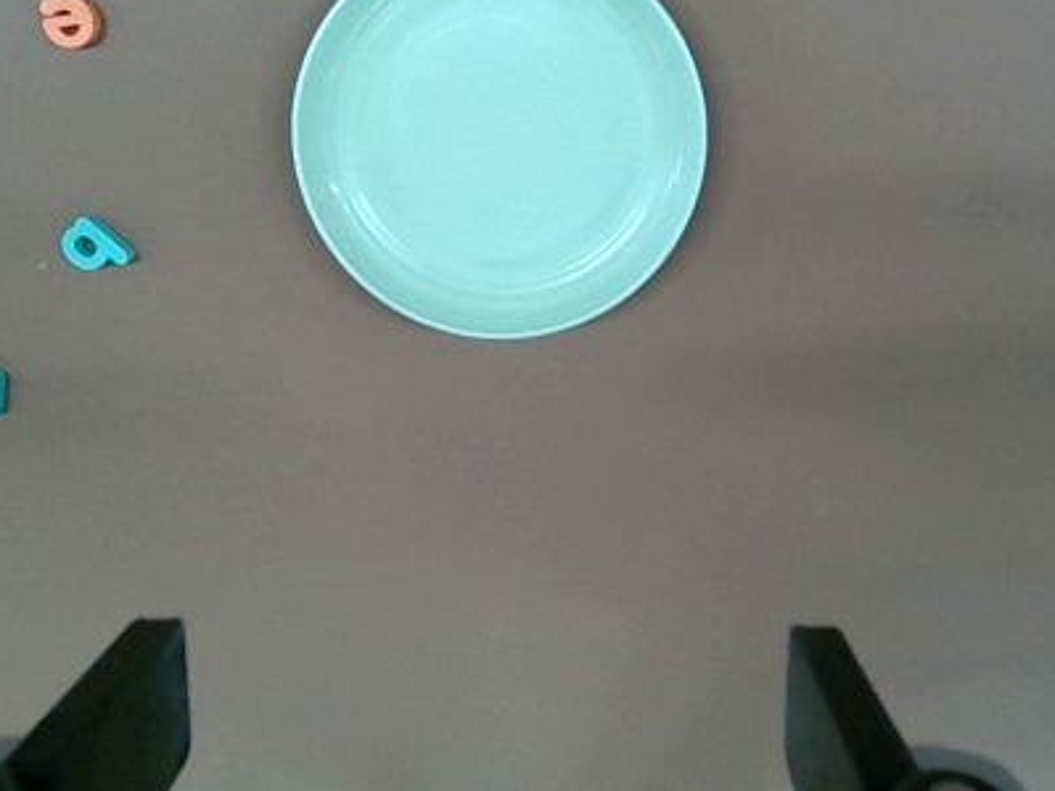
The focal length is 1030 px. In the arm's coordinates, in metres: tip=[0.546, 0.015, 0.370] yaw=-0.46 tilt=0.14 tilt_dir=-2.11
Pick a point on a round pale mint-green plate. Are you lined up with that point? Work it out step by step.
Round pale mint-green plate: pixel (501, 101)
Spot straight below the gripper: (543, 208)
Error right in the image ≈ -0.020 m
Error up in the image ≈ 0.054 m
Image right, in the arm's axes = (cos(yaw), sin(yaw)) = (cos(-0.46), sin(-0.46)) = (0.896, -0.444)
Image up, in the arm's axes = (-sin(yaw), cos(yaw)) = (0.444, 0.896)
Move = error right × image right + error up × image up = -0.020 × (0.896, -0.444) + 0.054 × (0.444, 0.896) = (0.006, 0.057) m
Goal = tip + move = (0.546, 0.015) + (0.006, 0.057) = (0.552, 0.072) m
Distance to move = √(0.006² + 0.057²) = 0.057 m
Lined up (within 0.02 m)? 0.057 ≥ 0.02, so no
